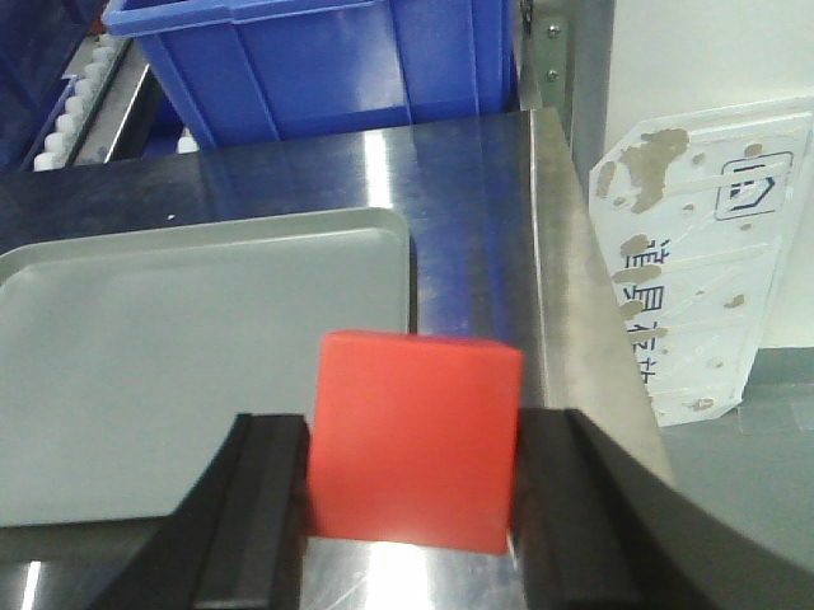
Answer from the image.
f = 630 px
- the red block width (real) (cm): 3
- the red block vs the grey tray farther: grey tray
- the grey tray near x=140, y=337 to the red block near x=411, y=463 straight line (cm): 39
